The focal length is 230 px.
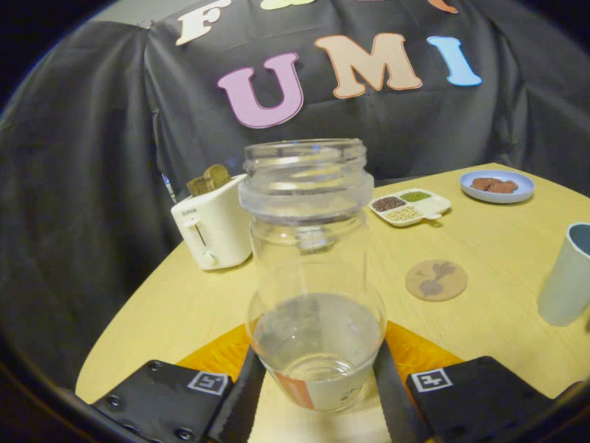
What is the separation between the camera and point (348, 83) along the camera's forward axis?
0.637 metres

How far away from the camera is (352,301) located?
9.1cm

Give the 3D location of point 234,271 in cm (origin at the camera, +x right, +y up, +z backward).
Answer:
(-12.2, -11.1, -44.5)

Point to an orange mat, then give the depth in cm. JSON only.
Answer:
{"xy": [424, 351], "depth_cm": 8.5}

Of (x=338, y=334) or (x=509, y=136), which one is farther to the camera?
(x=509, y=136)

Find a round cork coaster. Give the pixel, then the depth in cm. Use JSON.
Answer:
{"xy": [436, 280], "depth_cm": 28.2}

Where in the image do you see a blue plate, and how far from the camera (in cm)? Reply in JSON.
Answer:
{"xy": [498, 186], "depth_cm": 45.7}

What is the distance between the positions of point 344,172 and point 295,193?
0.059 ft

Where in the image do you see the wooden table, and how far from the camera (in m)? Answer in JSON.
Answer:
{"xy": [503, 247], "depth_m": 0.286}

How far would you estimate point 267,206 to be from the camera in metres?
0.076

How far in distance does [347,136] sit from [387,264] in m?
0.540

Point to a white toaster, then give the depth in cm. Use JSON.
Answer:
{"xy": [212, 229], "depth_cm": 39.2}

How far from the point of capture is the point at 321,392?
3.51 inches

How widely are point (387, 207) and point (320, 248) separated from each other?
46.5 cm

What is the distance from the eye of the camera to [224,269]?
0.458 metres

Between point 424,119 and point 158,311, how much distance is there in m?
0.991

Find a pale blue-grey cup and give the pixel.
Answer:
(576, 274)

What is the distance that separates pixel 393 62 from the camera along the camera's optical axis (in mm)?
586

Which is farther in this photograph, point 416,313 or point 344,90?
point 344,90

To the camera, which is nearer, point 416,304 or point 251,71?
point 416,304

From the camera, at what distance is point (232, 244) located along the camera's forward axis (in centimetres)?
41.6

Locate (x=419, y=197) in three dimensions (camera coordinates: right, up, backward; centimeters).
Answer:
(30.5, 7.0, -51.6)

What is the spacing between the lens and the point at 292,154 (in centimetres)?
7.2
